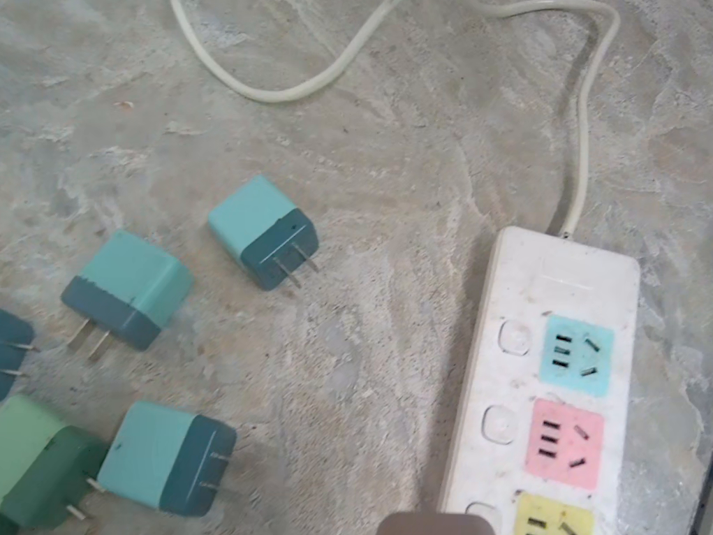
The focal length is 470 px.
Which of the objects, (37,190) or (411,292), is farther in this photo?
(37,190)

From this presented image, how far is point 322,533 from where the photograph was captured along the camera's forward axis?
0.218 meters

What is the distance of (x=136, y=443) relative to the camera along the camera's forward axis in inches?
8.70

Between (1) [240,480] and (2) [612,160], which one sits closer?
(1) [240,480]

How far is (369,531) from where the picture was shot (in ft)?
0.707

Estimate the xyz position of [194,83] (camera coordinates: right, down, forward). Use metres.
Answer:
(-0.103, -0.110, 0.351)

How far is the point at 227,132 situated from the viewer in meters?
0.331

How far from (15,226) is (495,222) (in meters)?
0.281

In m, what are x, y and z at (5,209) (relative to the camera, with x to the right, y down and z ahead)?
(-0.201, -0.028, 0.315)

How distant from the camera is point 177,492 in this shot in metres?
0.209

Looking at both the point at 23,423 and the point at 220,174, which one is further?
the point at 220,174

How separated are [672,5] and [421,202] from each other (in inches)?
10.24

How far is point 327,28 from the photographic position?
366 millimetres

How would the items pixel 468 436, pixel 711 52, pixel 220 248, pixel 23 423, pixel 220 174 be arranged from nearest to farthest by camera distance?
pixel 468 436 → pixel 23 423 → pixel 220 248 → pixel 220 174 → pixel 711 52

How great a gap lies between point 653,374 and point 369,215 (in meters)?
0.188

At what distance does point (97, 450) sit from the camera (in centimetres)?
23.2

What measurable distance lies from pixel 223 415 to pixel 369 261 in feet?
0.368

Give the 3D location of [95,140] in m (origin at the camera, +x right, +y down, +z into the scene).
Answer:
(-0.159, -0.070, 0.335)

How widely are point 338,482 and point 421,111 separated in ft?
0.748

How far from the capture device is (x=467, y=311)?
0.263 metres

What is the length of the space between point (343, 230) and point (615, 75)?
0.733 feet

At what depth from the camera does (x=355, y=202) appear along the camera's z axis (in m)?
0.301

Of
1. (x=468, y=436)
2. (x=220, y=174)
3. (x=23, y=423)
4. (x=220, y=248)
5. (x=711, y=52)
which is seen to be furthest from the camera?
(x=711, y=52)
